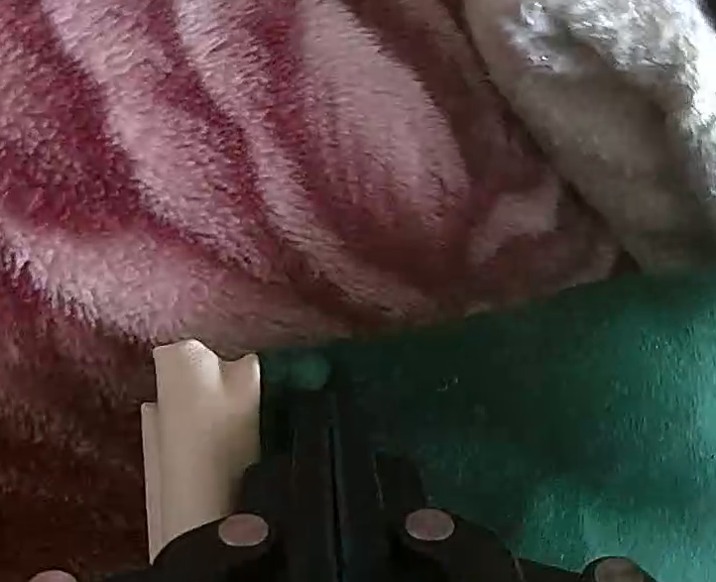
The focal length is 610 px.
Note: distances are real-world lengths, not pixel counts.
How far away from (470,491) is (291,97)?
0.119 m

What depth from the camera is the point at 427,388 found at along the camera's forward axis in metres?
0.143

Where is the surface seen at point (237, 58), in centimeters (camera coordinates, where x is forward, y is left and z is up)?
(16.1, 3.4, 6.7)

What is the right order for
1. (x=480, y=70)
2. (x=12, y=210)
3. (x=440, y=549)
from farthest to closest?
(x=480, y=70) > (x=12, y=210) > (x=440, y=549)

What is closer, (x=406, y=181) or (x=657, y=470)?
(x=657, y=470)

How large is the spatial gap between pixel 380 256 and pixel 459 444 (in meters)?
0.064

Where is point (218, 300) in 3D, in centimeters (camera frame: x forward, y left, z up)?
(14.9, 3.5, -0.3)

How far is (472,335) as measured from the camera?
0.496 feet

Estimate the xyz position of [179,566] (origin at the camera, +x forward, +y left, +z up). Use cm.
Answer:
(7.4, 2.4, -3.8)

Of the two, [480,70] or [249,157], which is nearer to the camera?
[249,157]

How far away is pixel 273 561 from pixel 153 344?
74 millimetres

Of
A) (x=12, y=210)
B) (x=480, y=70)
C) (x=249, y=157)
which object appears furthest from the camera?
(x=480, y=70)

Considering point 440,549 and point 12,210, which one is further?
point 12,210

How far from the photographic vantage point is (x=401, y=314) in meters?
0.177

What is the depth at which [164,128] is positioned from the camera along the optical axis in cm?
14.6

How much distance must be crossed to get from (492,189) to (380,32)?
2.66 inches

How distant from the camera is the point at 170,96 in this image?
14.7 cm

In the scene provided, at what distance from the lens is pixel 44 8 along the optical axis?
0.128 meters

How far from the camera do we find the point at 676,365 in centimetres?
14.8

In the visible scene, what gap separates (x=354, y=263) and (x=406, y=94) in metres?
0.065

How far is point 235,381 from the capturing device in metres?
0.115

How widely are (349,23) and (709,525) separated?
190 mm

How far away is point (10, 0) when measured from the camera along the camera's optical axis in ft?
0.402
